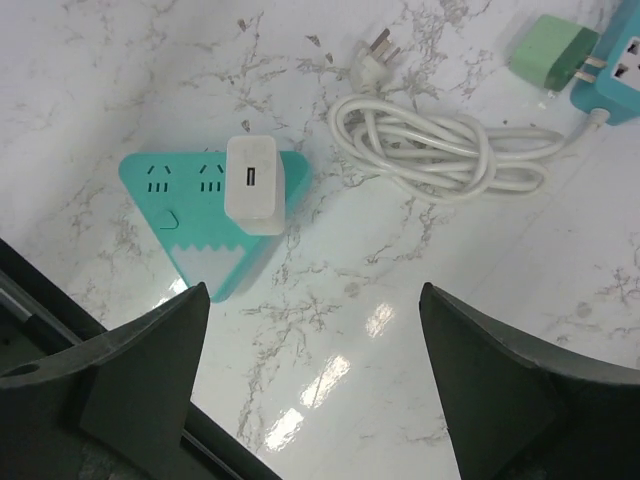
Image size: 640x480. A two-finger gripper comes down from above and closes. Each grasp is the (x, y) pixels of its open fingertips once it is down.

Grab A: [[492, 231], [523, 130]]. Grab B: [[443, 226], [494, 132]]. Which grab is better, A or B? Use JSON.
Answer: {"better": "B", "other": "off_balance"}

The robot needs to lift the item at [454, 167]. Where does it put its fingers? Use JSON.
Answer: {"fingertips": [[428, 216], [445, 105]]}

